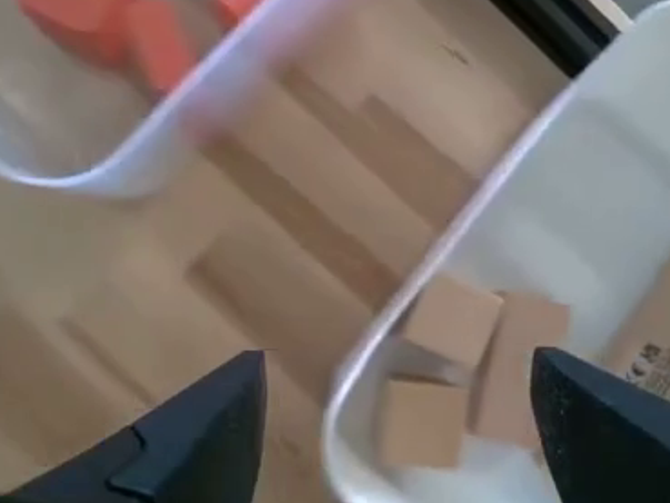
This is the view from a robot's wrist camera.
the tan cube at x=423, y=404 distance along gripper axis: 94mm
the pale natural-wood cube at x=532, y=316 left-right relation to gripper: right
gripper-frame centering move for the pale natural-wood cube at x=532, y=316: right 68mm, then down 50mm
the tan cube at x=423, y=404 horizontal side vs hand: right
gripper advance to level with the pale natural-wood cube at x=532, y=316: 132mm
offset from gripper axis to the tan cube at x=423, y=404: right 18mm, then down 68mm
